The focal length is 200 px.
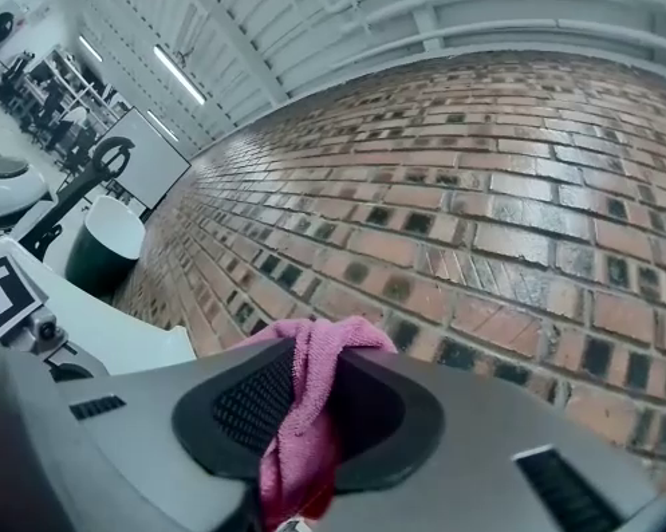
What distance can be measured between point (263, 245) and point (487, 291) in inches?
18.75

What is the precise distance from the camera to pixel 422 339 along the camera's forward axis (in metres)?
0.250

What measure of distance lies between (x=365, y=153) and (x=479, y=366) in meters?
0.531

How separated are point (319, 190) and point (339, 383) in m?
0.488

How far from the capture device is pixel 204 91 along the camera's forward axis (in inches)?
86.68

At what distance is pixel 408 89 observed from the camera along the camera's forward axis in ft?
1.990

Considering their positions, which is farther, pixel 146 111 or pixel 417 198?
pixel 146 111

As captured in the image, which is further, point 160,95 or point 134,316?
point 160,95

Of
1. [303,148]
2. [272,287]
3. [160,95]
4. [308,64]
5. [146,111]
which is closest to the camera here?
[272,287]

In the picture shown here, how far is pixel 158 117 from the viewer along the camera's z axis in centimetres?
320.5

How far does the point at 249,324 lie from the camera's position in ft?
1.282

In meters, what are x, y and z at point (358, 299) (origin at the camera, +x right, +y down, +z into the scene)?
(0.040, 0.053, 0.319)

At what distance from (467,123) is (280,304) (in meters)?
0.606

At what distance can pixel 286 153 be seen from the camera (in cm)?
77.3

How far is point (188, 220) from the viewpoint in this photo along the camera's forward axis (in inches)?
39.71

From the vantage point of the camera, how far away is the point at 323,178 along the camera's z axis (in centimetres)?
53.2

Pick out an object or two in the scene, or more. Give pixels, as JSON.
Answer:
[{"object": "cloth", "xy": [300, 424]}]

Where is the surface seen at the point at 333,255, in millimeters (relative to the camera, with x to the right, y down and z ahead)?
(0, -20, 385)
